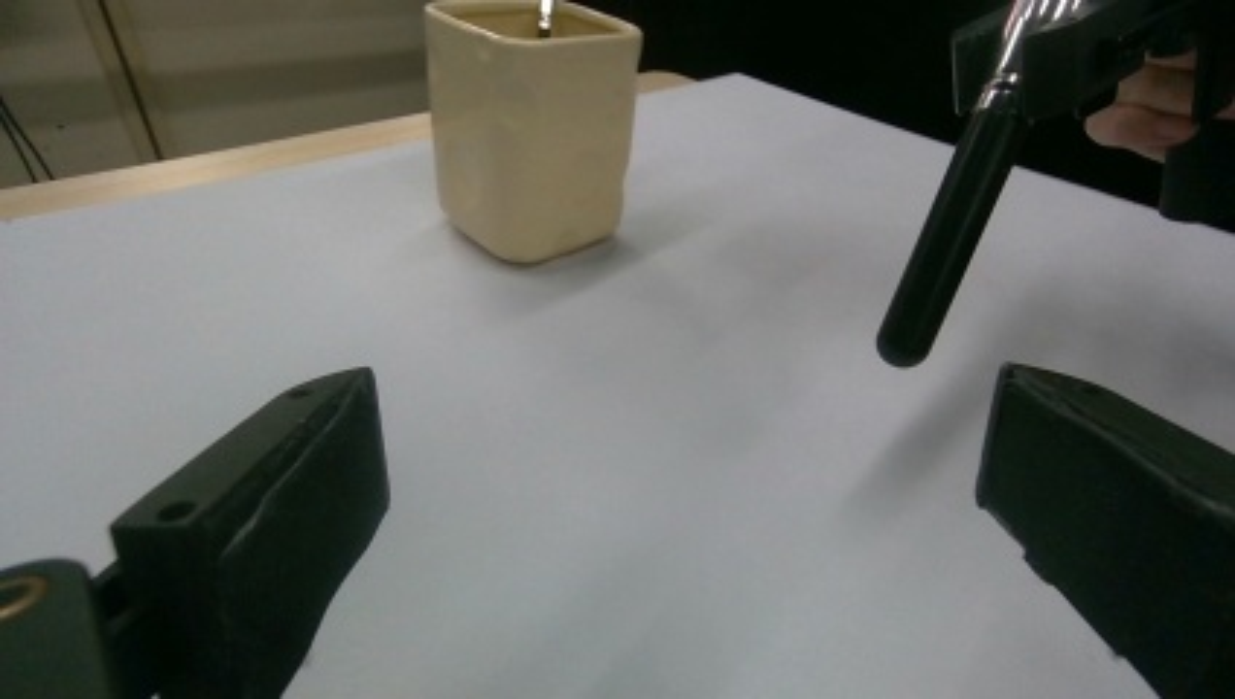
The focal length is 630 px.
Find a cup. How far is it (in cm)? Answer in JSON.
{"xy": [528, 94], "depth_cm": 26.3}
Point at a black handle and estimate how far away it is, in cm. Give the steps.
Position in the image: (997, 129)
Endpoints: (894, 361), (1005, 108)
Apparent size = sqrt((1005 - 894)^2 + (361 - 108)^2) = 276 px
Physical size: about 7.8 cm
Depth = focal length * physical size / apparent size = 630 * 7.8 / 276 = 17.8 cm
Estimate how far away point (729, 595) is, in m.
0.192
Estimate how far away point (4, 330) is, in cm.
24.9
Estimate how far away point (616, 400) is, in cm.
25.4
